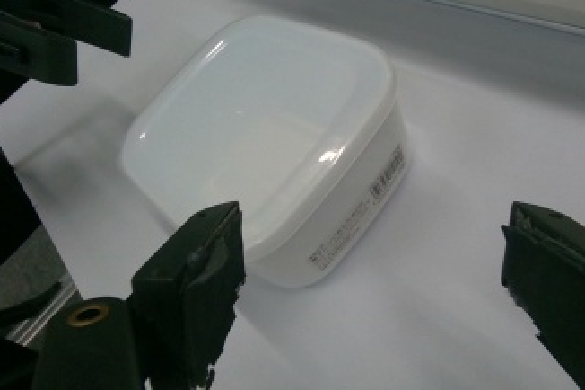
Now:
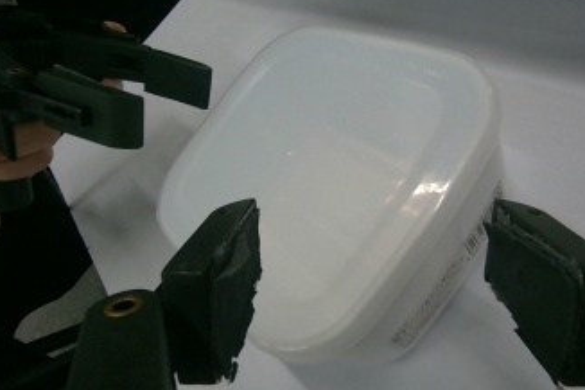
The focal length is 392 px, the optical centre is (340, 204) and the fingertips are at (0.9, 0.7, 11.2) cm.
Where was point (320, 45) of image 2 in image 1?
[265, 30]
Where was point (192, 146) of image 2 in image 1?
[153, 105]
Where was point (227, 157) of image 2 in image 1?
[184, 115]
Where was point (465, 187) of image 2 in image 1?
[364, 140]
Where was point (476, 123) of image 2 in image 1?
[375, 93]
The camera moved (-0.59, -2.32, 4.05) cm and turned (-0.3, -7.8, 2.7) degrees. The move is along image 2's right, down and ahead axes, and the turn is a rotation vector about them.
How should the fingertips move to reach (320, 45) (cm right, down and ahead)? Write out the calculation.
Same point in image 1: (265, 30)
Lens distortion: small, but the parallax is too slight for a reliable depth
Depth ≈ 16.6 cm
Right of the camera = (x - centre x) × depth / focal length = (320 - 340) × 16.6 / 392 = -0.8 cm
Down from the camera = (y - centre y) × depth / focal length = (45 - 204) × 16.6 / 392 = -6.7 cm
Offset = (right, down, depth) - fingertips = (-0.8, -6.7, 16.6) - (0.9, 0.7, 11.2) = (-1.7, -7.4, 5.4) cm
If I closed now, would that point be between the fingertips? no
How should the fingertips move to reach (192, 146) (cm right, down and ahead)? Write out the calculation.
Same point in image 1: (153, 105)
Lens distortion: small
With the camera's turn undone = (153, 105) rotated by (0.3, 7.8, -2.7) degrees = (211, 115)
Disparity in y = 115 - 146 = -31 px
Pixels from centre = 115 - 204 = -89 px
Depth = (focal length × move down - pixels from centre × move ahead) / disparity = (392 × (-2.32) - (-89) × 4.05) / (-31) = (-909.44 - (-360.45)) / (-31) = -548.99 / (-31) = 17.7 cm
Right of the camera = (x - centre x) × depth / focal length = (192 - 340) × 17.7 / 392 = -6.7 cm
Down from the camera = (y - centre y) × depth / focal length = (146 - 204) × 17.7 / 392 = -2.6 cm
Offset = (right, down, depth) - fingertips = (-6.7, -2.6, 17.7) - (0.9, 0.7, 11.2) = (-7.6, -3.3, 6.5) cm
If I closed now, would that point be between the fingertips? no
